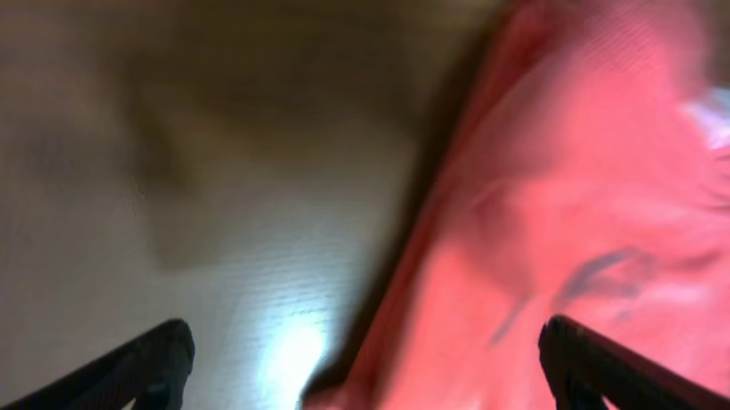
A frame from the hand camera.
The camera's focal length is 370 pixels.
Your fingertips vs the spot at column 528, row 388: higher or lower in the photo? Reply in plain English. In the photo, the fingertips appear higher than the spot at column 528, row 388.
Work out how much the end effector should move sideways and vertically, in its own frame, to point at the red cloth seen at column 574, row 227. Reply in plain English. It's 10.9 cm to the right and 2.3 cm down in the gripper's frame.
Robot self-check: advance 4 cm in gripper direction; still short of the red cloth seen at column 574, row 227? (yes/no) yes
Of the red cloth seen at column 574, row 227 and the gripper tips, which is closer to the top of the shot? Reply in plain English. The red cloth seen at column 574, row 227 is closer to the top edge than the gripper tips.
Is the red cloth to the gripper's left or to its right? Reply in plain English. Right.
